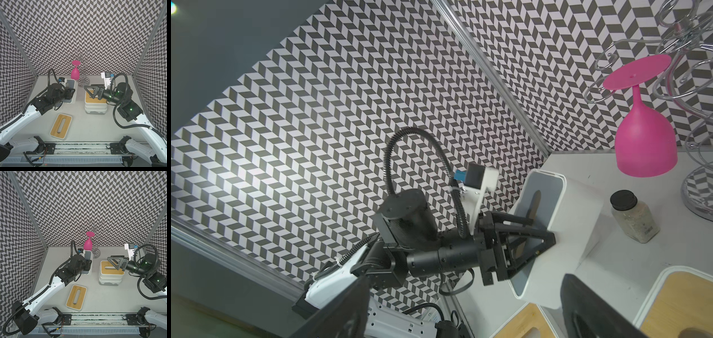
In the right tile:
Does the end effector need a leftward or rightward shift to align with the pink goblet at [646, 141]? It's right for the pink goblet at [646, 141].
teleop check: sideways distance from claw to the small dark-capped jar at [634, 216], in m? Probably 0.347 meters to the right.
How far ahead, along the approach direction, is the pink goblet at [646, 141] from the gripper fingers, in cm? Roughly 23.7 centimeters.
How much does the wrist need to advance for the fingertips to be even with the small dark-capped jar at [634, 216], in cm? It's 23.7 centimeters.
